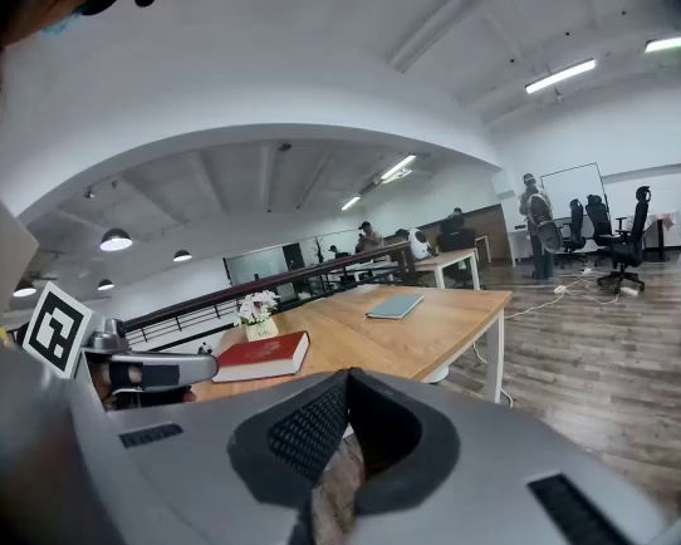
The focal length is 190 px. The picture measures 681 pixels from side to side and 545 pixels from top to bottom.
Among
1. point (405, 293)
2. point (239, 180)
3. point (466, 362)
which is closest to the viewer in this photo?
point (405, 293)

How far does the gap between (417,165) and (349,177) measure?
78.64 inches

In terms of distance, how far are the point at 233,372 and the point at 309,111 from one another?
72.87 inches

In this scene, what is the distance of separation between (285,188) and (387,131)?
4313mm

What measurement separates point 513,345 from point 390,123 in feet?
7.938

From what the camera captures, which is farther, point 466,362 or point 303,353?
point 466,362

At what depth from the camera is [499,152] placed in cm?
293.5

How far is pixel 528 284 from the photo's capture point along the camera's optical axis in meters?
2.062

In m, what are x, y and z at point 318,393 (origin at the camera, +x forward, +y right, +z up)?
(0.078, -0.011, -0.055)

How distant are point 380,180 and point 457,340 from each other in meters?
5.337

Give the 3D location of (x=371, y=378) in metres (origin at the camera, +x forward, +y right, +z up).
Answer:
(0.095, 0.016, -0.058)

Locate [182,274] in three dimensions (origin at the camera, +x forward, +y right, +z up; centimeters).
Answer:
(477.2, -467.1, -3.8)

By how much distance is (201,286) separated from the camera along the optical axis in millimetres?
5039

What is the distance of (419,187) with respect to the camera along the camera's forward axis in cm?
524.1

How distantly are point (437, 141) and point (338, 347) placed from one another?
2.748 metres

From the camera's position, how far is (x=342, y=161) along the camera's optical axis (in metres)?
4.388

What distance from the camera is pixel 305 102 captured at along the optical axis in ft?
4.297

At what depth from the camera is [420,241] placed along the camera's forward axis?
2.138 metres

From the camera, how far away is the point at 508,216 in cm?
323.8

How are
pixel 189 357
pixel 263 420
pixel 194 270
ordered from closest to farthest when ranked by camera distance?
pixel 263 420
pixel 189 357
pixel 194 270

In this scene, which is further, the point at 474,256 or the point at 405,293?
the point at 474,256

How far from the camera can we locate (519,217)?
3008 mm

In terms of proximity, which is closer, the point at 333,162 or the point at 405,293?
the point at 405,293
